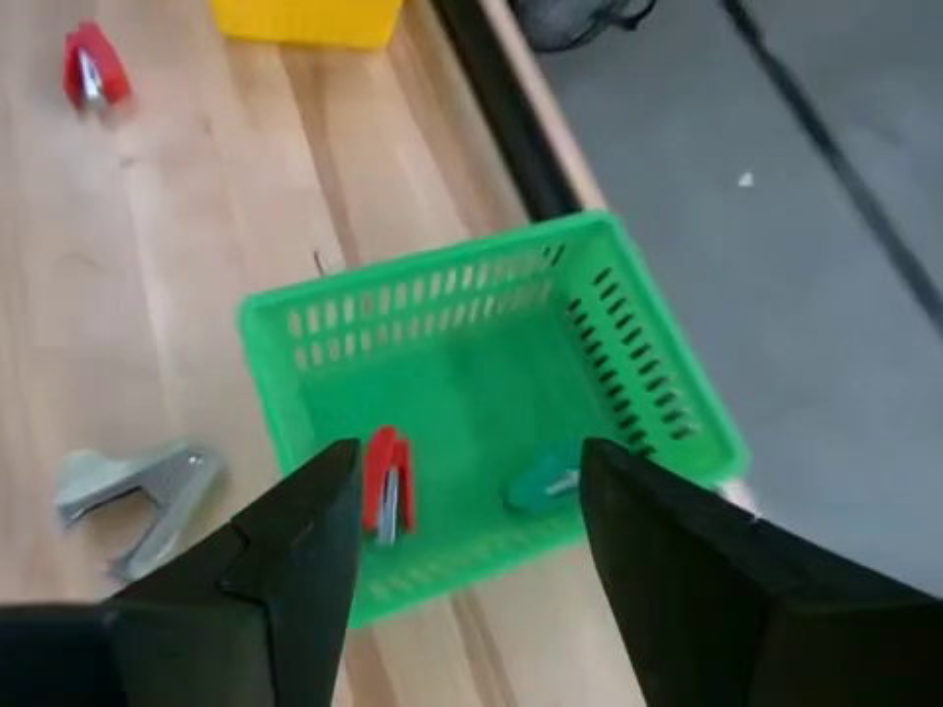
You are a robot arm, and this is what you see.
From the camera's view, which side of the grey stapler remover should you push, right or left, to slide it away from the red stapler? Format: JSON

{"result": "right"}

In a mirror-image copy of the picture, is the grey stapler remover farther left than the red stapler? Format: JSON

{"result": "no"}

